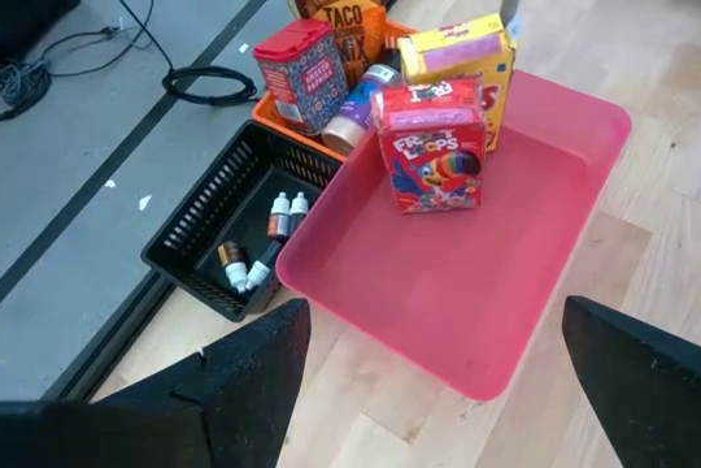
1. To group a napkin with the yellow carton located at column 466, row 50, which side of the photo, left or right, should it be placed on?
Right.
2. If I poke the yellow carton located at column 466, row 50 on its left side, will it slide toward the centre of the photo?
No.
